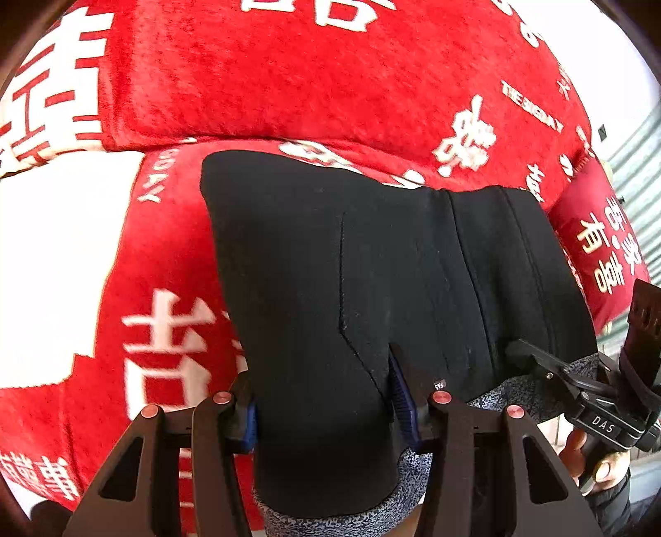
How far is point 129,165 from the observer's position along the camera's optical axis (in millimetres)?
256

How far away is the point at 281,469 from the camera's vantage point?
0.075m

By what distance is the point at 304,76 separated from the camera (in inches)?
10.85

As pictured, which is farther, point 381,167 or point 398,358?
point 381,167

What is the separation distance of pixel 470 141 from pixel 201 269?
0.550m

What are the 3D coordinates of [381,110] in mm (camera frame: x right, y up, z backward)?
(82, 278, -345)

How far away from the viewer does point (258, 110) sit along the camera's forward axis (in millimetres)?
306

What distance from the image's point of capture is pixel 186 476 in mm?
136

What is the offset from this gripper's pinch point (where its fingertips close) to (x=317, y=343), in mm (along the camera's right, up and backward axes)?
(-5, 10, 33)

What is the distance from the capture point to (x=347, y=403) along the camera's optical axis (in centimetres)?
9.1

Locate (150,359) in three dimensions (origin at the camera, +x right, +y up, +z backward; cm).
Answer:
(-14.9, -6.6, -16.5)

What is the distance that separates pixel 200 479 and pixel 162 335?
0.173m

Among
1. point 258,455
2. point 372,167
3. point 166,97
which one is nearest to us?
point 258,455

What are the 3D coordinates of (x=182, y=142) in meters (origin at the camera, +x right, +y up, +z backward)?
(-0.237, 0.220, -0.314)

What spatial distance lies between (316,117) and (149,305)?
34.4cm

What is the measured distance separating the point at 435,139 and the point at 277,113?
11.78 inches

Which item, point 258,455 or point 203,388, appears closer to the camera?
point 258,455

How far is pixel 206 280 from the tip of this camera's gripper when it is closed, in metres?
0.145

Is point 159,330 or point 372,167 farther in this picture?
point 372,167

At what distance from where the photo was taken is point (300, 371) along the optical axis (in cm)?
9.2

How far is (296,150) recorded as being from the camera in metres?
0.381

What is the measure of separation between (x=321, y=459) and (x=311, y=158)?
398mm

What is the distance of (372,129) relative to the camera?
37.5cm

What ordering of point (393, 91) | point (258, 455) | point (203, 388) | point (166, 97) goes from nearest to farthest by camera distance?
point (258, 455) < point (203, 388) < point (166, 97) < point (393, 91)

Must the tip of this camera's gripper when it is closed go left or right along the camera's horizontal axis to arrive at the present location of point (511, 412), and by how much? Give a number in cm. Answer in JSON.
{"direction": "right", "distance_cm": 6.4}

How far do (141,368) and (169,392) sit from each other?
32 millimetres

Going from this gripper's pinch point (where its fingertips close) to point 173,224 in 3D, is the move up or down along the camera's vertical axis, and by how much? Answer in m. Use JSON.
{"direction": "up", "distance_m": 0.095}
